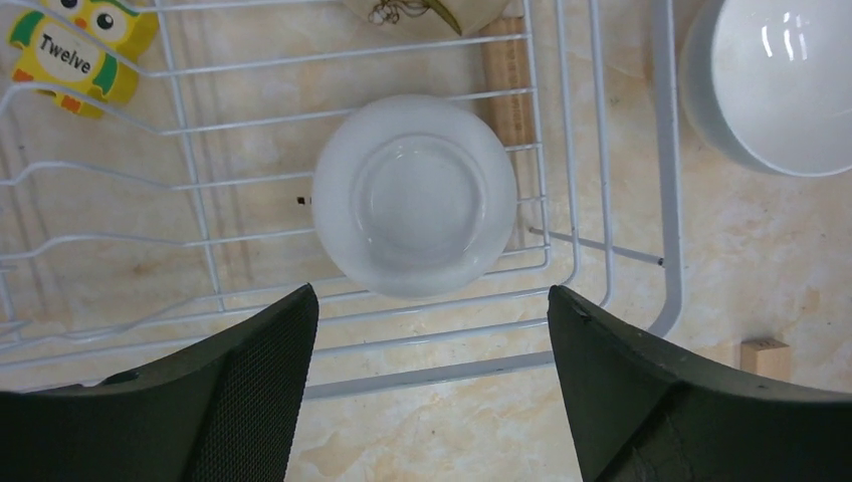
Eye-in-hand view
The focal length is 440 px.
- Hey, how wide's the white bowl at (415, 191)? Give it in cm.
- 9.6 centimeters.
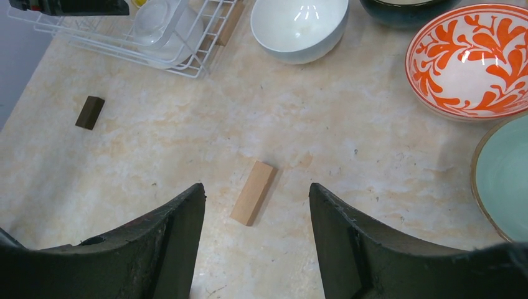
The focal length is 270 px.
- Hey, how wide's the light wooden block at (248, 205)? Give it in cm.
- 2.8 centimeters.
